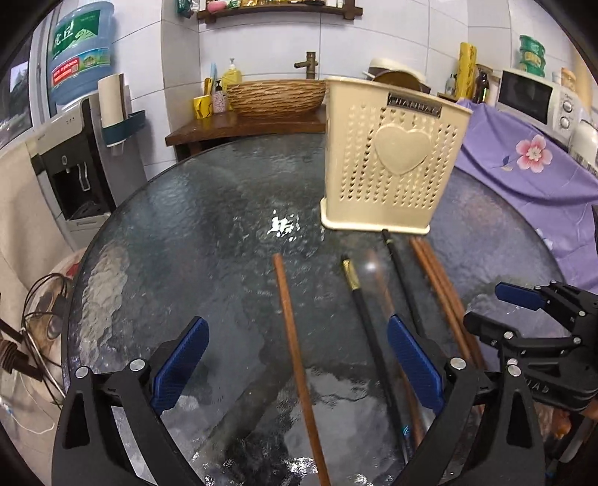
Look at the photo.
Query: Find the depth of point [295, 98].
Result: 63.5 centimeters
Query: Which has the larger depth value, point [197, 226] or point [349, 355]?
Result: point [197, 226]
Query: What depth would a depth sensor at the camera report for point [163, 203]?
Result: 29.3 centimeters
Query: How long would a straight line from point [163, 203] to point [349, 355] be?
Result: 31.3 centimeters
Query: Of the two, point [179, 341] and point [444, 328], which one is farther back?
Result: point [444, 328]
Query: Looking at this photo, what's the depth of point [456, 125]?
Result: 14.9 centimeters
